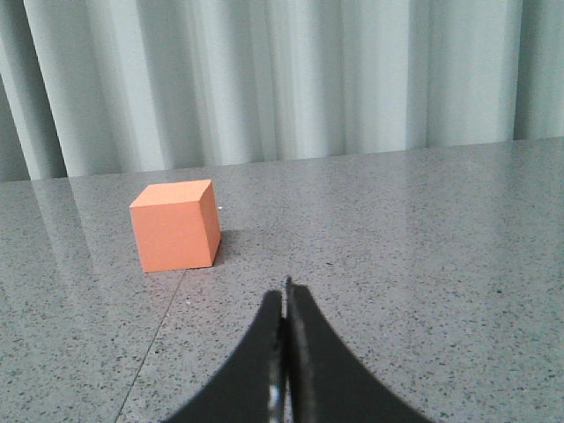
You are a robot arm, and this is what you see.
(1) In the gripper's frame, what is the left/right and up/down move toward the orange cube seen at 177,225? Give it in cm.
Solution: left 9.1; down 7.7
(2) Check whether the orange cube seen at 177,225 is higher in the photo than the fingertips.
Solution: yes
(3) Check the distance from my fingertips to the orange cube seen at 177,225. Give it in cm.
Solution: 26.6
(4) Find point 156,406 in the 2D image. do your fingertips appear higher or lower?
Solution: higher
